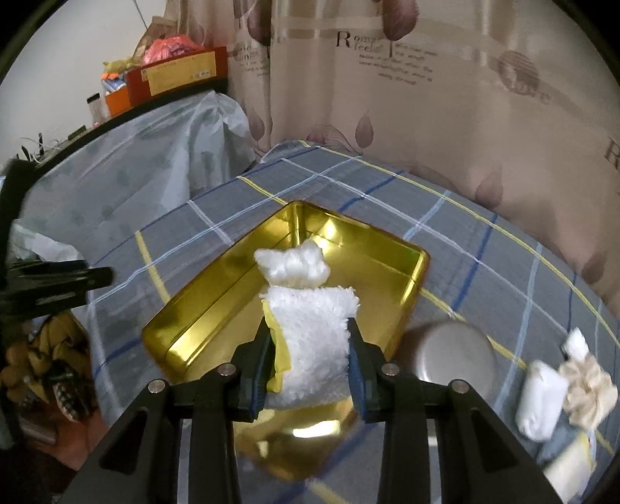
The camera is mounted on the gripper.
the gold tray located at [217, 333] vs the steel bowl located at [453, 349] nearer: steel bowl
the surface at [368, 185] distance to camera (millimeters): 400
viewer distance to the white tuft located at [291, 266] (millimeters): 235
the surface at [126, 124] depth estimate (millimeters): 464
